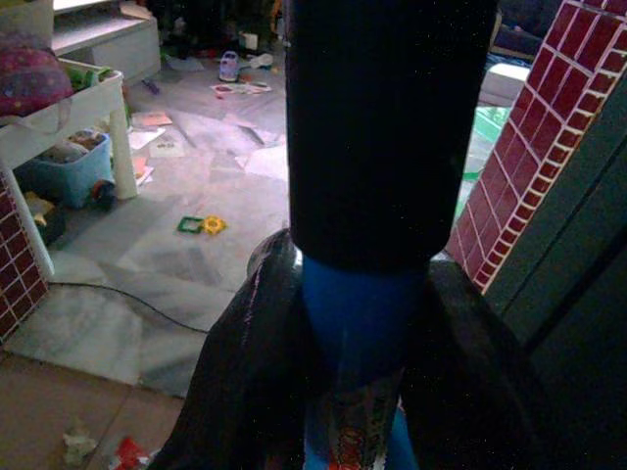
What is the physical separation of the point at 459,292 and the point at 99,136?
143.0 centimetres

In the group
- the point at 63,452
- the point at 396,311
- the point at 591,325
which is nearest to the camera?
the point at 396,311

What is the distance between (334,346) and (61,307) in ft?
3.568

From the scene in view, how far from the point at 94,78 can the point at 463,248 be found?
39.63 inches

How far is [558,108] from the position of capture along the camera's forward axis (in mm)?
410

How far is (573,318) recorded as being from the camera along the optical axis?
1.636ft

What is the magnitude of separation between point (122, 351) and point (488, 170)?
0.828 m

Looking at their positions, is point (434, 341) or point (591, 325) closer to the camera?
point (434, 341)

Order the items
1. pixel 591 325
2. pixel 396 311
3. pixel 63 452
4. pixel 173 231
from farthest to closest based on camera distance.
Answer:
pixel 173 231
pixel 63 452
pixel 591 325
pixel 396 311

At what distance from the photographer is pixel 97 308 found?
96.5 centimetres

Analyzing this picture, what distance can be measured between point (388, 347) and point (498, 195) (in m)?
0.507

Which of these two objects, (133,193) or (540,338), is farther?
(133,193)

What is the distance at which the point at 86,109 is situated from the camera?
101.2 cm

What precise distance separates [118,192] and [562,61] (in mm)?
1232

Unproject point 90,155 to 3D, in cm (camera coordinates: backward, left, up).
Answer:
(-120.0, 67.0, 22.4)

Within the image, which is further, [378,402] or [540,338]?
[540,338]

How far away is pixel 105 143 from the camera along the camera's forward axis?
1.257m

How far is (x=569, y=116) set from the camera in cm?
38.6

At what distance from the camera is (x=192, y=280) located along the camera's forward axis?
107.4 centimetres

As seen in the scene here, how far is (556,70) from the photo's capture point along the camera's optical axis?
1.412ft

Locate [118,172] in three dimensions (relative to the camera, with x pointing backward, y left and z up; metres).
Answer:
(-1.238, 0.607, 0.176)

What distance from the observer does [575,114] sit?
37.9 cm

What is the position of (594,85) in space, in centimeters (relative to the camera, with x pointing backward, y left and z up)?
(-36.2, -25.3, 13.0)
